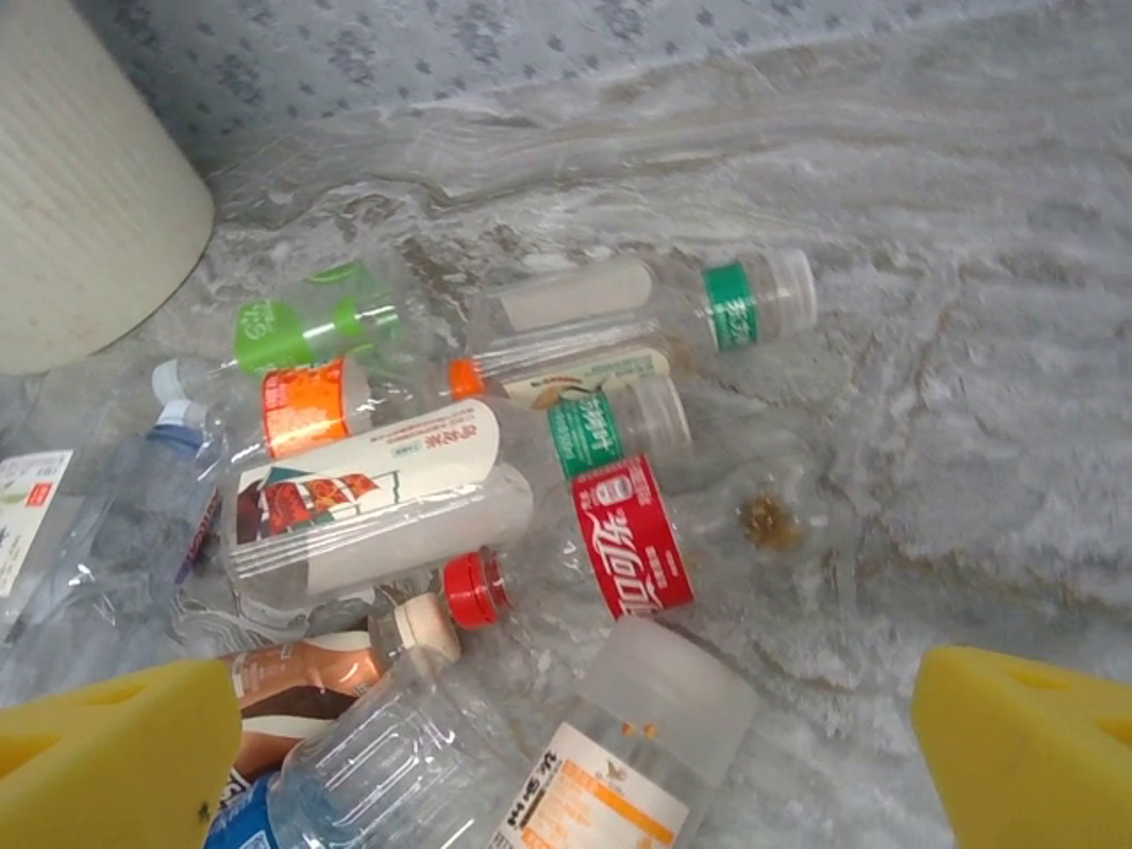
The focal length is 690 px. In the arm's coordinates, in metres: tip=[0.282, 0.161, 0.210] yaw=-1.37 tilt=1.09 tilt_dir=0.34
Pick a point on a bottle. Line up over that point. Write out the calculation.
Bottle: pixel (630, 770)
Going straight down, the gripper lands at: (710, 819)
Error right in the picture ≈ -0.020 m
Error up in the picture ≈ 0.012 m
Picture right, in the arm's axes = (cos(yaw), sin(yaw)) = (cos(-1.37), sin(-1.37)) = (0.199, -0.980)
Picture up, in the arm's axes = (-sin(yaw), cos(yaw)) = (0.980, 0.199)
Move = error right * picture right + error up * picture up = -0.020 * (0.199, -0.980) + 0.012 * (0.980, 0.199) = (0.008, 0.022) m
Target = tip + move = (0.282, 0.161) + (0.008, 0.022) = (0.290, 0.183) m
Distance to move = sqrt(0.008^2 + 0.022^2) = 0.023 m
Lined up before the move (within 0.02 m)? 0.023 >= 0.02, so no
